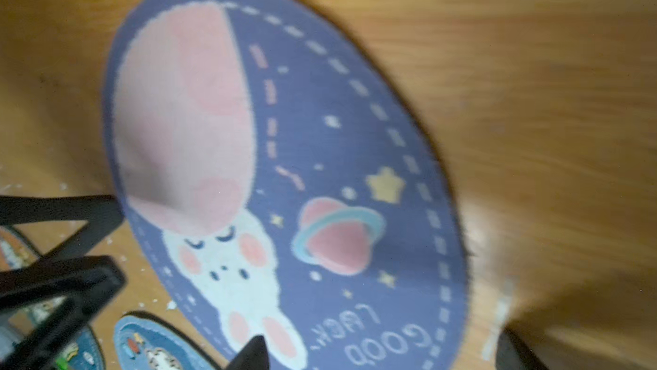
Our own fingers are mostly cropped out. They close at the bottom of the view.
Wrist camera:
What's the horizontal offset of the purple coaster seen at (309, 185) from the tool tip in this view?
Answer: left 2.1 cm
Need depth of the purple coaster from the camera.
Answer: 10.6 cm
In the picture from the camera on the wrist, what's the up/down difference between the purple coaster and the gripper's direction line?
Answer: up 3.7 cm
